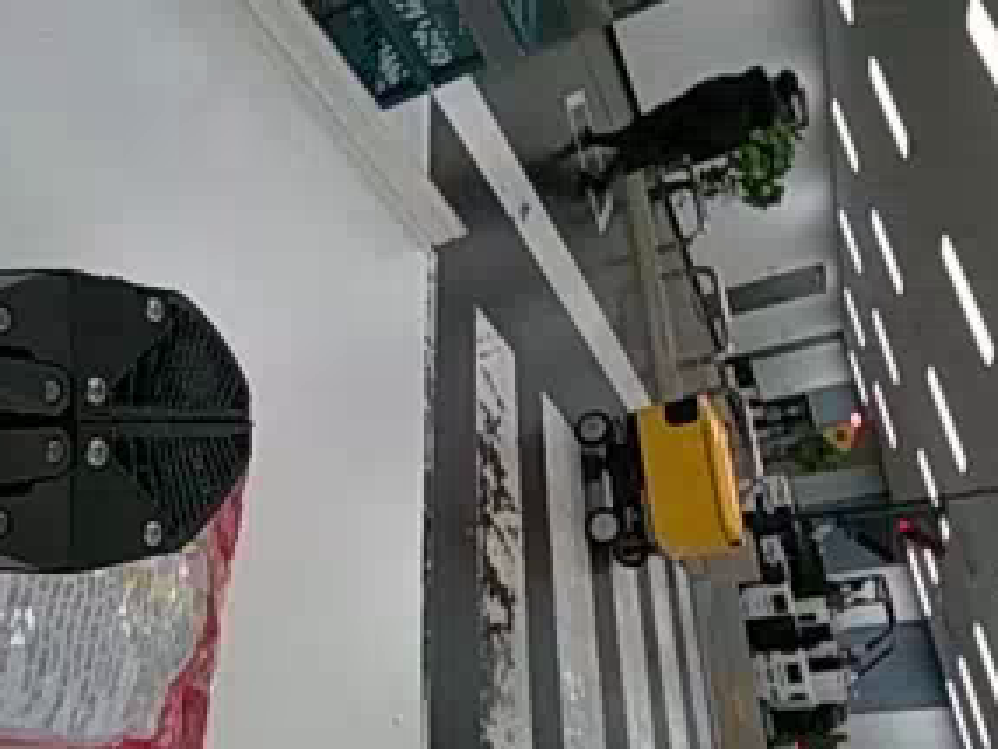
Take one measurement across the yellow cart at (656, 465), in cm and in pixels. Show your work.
Physical size ~ 74.9 cm
Endpoints: (650, 409), (668, 558)
Size in pixels = sqrt((668 - 650)**2 + (558 - 409)**2) = 150 px
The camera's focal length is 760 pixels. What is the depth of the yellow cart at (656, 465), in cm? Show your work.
Distance = focal length * physical size / size in pixels = 760 * 74.9 / 150 = 379.5 cm
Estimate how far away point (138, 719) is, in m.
0.27
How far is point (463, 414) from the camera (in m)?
2.68
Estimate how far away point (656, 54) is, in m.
9.72
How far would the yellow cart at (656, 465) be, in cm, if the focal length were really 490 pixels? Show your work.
Distance = focal length * physical size / size in pixels = 490 * 74.9 / 150 = 244.7 cm
